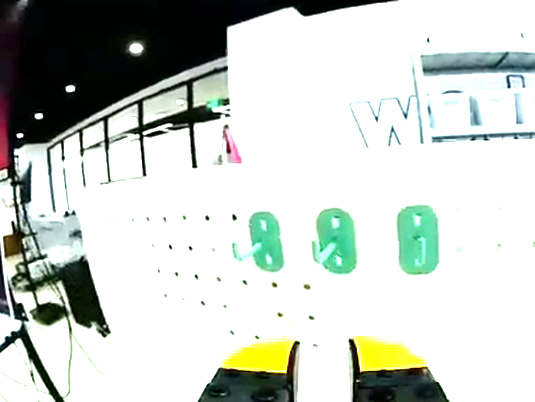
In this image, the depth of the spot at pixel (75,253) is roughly 239 centimeters.
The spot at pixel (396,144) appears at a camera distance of 236 centimeters.
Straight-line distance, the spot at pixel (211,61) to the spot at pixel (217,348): 394 centimeters.
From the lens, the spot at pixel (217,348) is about 26 centimeters away.
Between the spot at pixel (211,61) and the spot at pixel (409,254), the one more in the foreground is the spot at pixel (409,254).
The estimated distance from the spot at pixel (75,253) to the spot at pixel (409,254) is 296 centimeters.
